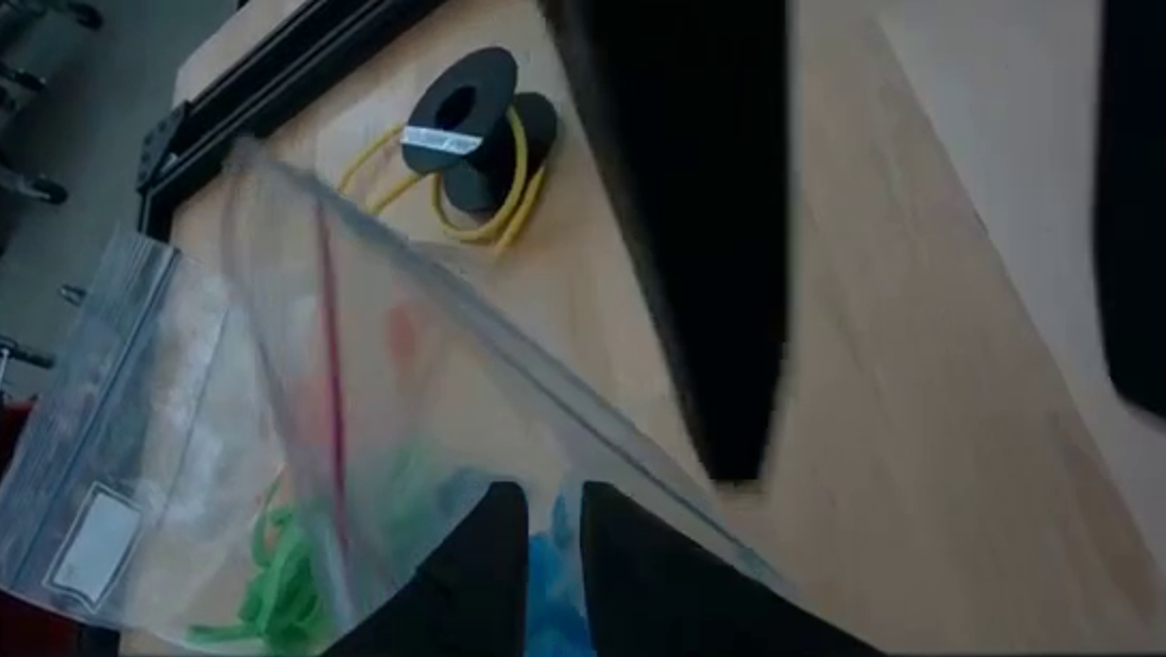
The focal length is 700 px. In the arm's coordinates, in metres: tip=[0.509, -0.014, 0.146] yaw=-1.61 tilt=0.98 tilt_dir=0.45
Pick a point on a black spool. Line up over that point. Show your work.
Black spool: pixel (458, 131)
Going straight down, the gripper lands at: (795, 620)
Gap right in the picture ≈ -0.090 m
Gap up in the picture ≈ 0.211 m
Picture right, in the arm's axes = (cos(yaw), sin(yaw)) = (cos(-1.61), sin(-1.61)) = (-0.039, -0.999)
Picture up, in the arm's axes = (-sin(yaw), cos(yaw)) = (0.999, -0.039)
Move = gap right * picture right + gap up * picture up = -0.090 * (-0.039, -0.999) + 0.211 * (0.999, -0.039) = (0.214, 0.082) m
Goal = tip + move = (0.509, -0.014) + (0.214, 0.082) = (0.723, 0.068) m
Distance to move = sqrt(0.214^2 + 0.082^2) = 0.229 m
Lined up before the move (within 0.02 m)? 0.229 >= 0.02, so no
